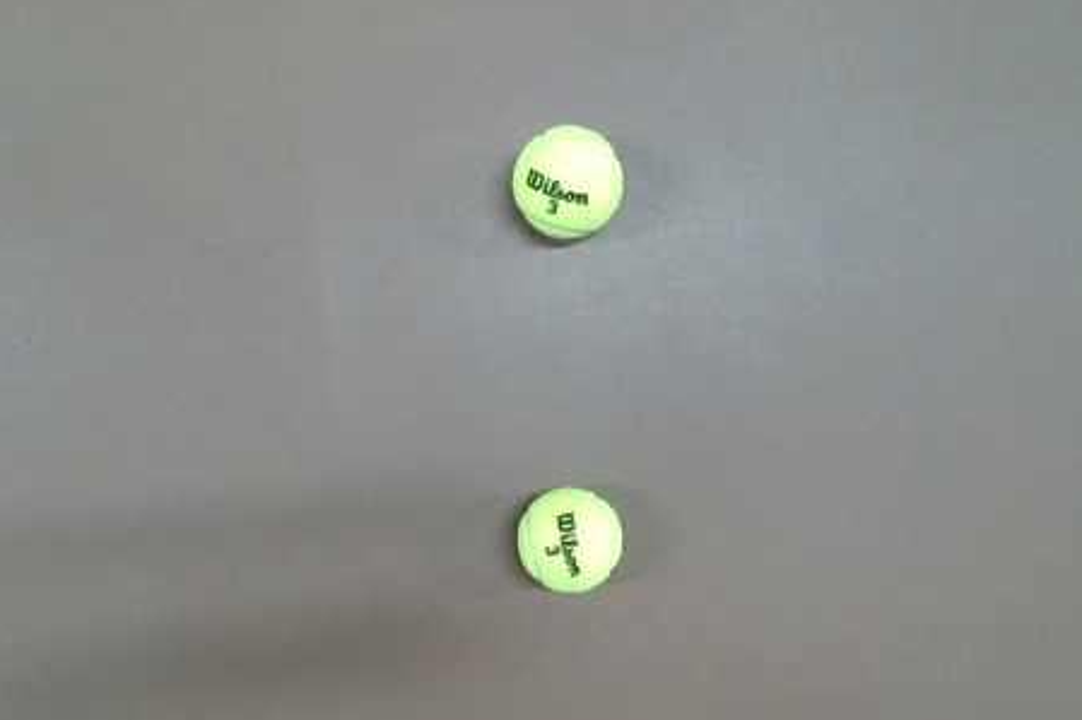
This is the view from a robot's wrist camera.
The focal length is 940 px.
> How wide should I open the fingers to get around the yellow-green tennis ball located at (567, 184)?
2.6 inches
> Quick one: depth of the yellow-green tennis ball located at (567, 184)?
22.4 inches
